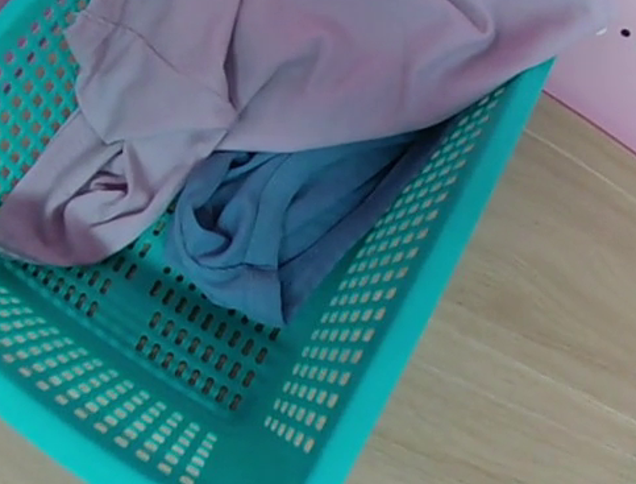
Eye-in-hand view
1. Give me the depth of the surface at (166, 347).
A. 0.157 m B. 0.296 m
B
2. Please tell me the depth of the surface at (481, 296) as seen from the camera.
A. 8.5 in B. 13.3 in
B
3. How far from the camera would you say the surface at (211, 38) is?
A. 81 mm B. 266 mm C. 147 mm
B
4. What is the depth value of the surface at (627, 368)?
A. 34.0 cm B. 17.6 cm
A
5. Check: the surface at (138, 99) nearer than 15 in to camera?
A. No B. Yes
B
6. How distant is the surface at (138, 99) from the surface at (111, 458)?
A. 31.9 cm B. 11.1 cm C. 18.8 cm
C
